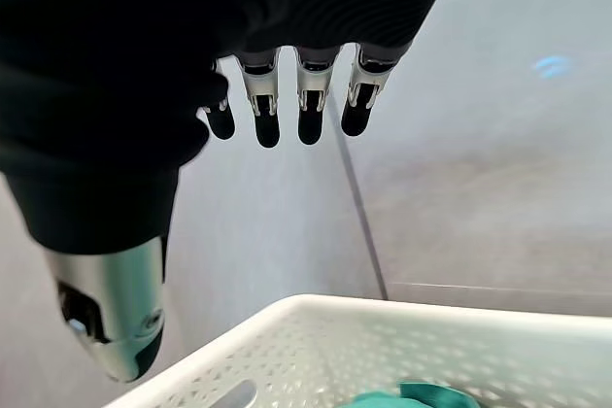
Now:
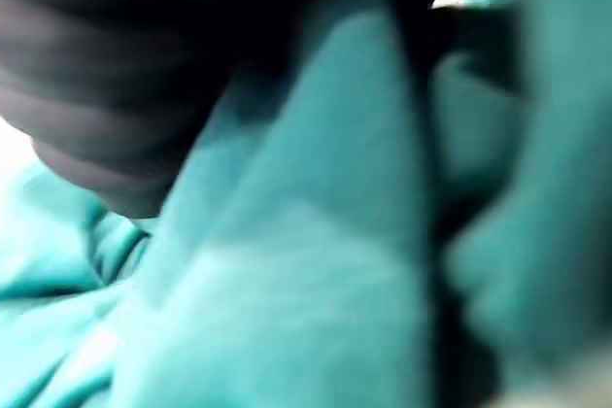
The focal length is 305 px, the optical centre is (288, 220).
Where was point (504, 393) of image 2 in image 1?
out of view
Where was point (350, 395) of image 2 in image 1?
out of view
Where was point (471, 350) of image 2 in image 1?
out of view
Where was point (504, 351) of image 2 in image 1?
out of view
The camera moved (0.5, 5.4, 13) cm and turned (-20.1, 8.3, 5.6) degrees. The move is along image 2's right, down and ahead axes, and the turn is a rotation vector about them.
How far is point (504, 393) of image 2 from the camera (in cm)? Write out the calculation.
In image 1: out of view, so can't triangulate
Estimated depth ≈ 5.3 cm
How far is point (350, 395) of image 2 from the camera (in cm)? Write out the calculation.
In image 1: out of view, so can't triangulate
Estimated depth ≈ 7.3 cm
